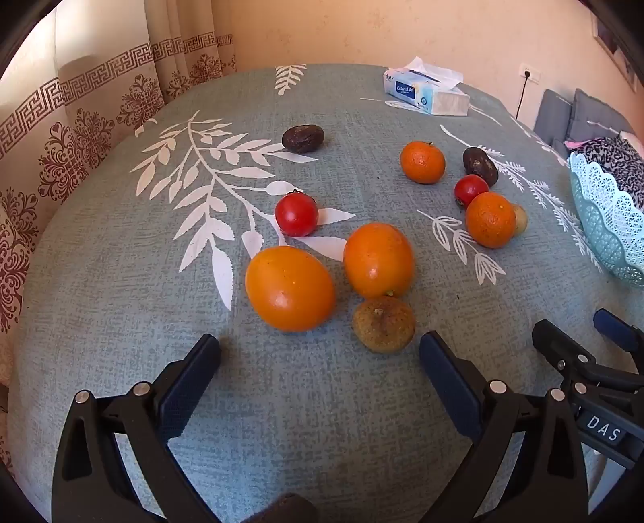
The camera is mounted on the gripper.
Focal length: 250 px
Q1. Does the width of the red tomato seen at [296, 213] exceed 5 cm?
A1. No

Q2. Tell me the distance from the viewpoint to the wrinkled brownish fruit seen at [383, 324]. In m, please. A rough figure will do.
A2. 0.10

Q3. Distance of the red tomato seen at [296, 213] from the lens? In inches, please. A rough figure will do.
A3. 6

